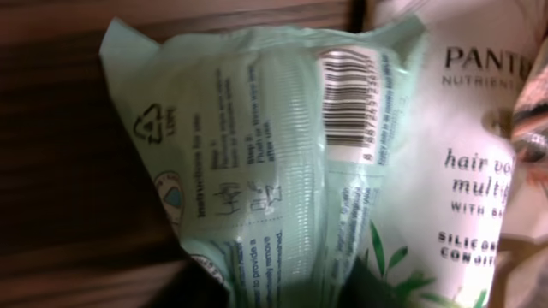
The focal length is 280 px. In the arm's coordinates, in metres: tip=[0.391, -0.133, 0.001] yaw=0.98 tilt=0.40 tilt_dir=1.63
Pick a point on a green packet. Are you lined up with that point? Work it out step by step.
Green packet: pixel (217, 95)
Going straight down, the gripper lands at: (272, 253)
Offset right in the picture ≈ -0.018 m
Offset up in the picture ≈ 0.053 m
Picture right, in the arm's axes = (cos(yaw), sin(yaw)) = (cos(0.98), sin(0.98)) = (0.557, 0.830)
Picture up, in the arm's axes = (-sin(yaw), cos(yaw)) = (-0.830, 0.557)
Move = offset right × picture right + offset up × picture up = -0.018 × (0.557, 0.830) + 0.053 × (-0.830, 0.557) = (-0.054, 0.015) m
Target = tip + move = (0.391, -0.133) + (-0.054, 0.015) = (0.337, -0.118) m
Distance to move = √((-0.054)² + 0.015²) = 0.056 m
Lined up (within 0.02 m)? 0.056 ≥ 0.02, so no
